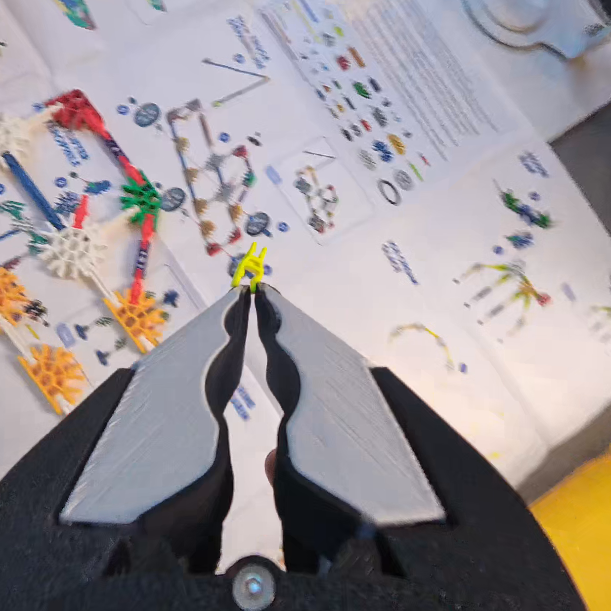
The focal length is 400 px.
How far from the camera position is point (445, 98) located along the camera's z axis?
0.327 m

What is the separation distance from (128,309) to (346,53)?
0.244 m

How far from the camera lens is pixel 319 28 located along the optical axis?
307 millimetres

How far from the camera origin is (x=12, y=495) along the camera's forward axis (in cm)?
5.9

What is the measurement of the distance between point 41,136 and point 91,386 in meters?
0.152

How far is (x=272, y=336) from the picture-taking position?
0.403 ft

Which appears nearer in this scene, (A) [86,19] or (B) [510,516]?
(B) [510,516]

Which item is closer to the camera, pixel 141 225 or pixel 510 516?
pixel 510 516

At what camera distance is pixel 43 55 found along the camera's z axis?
0.236 metres

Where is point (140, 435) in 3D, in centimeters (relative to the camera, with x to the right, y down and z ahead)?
(-3.3, 2.6, 7.3)

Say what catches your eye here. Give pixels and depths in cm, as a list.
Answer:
- instruction sheet [452,369]: 27.8 cm
- small green rod [250,266]: 15.2 cm

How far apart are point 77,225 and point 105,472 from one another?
0.633ft

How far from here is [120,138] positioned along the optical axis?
24.2cm

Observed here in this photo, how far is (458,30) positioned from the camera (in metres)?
0.345

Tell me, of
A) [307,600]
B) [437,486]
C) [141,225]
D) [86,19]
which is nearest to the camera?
[307,600]

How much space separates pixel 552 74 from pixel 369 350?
0.945ft

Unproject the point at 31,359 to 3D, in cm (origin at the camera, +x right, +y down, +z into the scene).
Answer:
(-14.7, 2.9, 19.5)

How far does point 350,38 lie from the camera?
0.313 m
